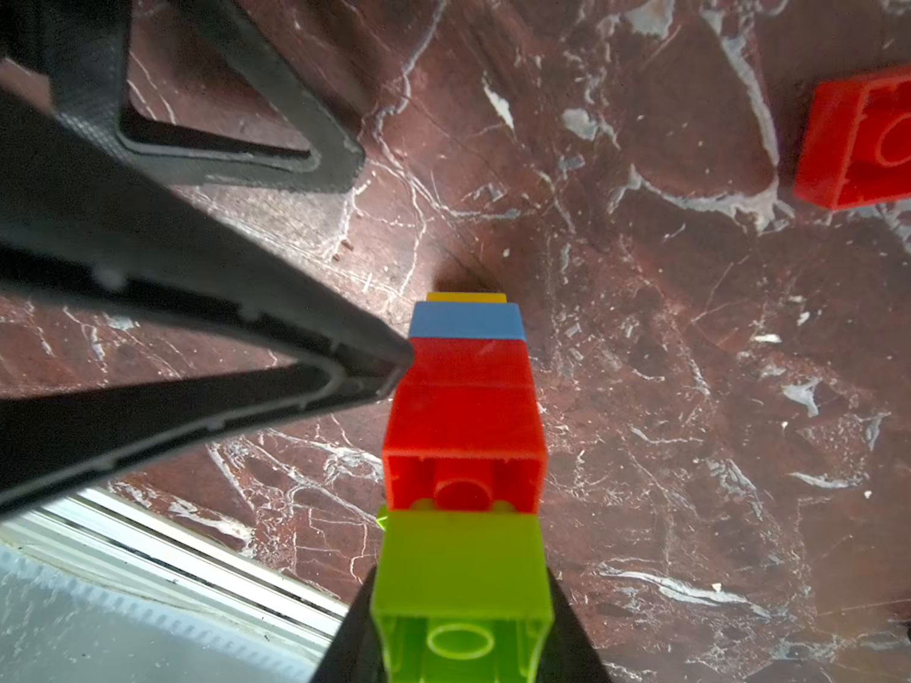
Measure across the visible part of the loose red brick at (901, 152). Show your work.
True span ≈ 3.6 cm
Edges: (888, 69), (909, 198)
Span in the image = √((909 − 888)² + (198 − 69)²) = 131 px
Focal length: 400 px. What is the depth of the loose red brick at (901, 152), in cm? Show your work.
Depth = focal length × true span ÷ span in the image = 400 × 3.6 ÷ 131 = 11.0 cm
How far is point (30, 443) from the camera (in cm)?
5.8
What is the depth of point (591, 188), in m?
0.147
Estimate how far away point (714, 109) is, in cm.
13.3
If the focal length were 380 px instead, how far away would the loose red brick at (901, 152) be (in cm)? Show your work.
Depth = focal length × true span ÷ span in the image = 380 × 3.6 ÷ 131 = 10.4 cm
